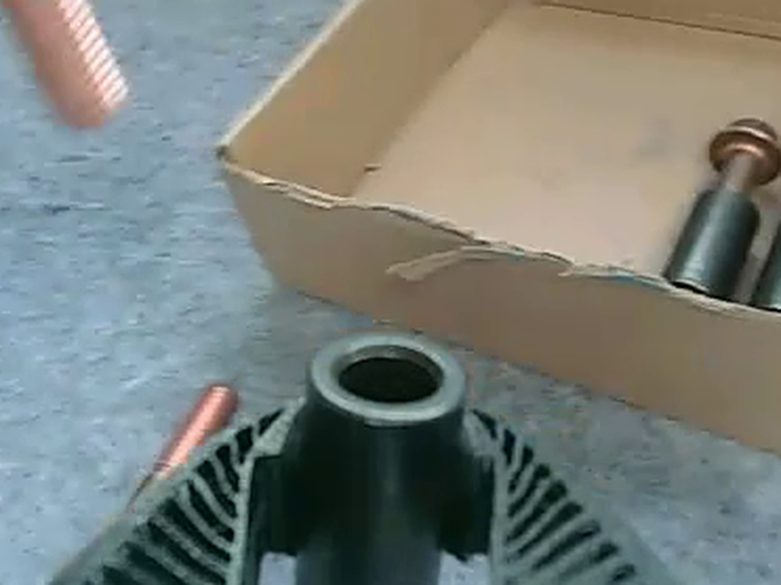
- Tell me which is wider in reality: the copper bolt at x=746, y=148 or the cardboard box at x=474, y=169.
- the cardboard box
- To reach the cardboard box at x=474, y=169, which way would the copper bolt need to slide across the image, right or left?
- left
